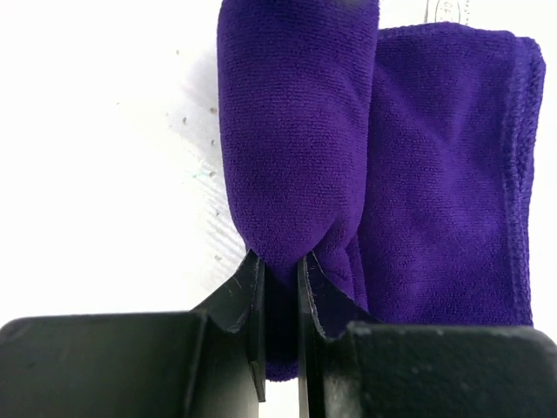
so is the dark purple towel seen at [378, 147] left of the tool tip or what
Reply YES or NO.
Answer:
NO
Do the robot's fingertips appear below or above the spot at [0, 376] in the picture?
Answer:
above
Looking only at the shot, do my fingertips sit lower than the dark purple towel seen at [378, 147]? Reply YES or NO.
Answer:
YES
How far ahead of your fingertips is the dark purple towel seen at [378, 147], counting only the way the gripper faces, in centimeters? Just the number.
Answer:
3.7
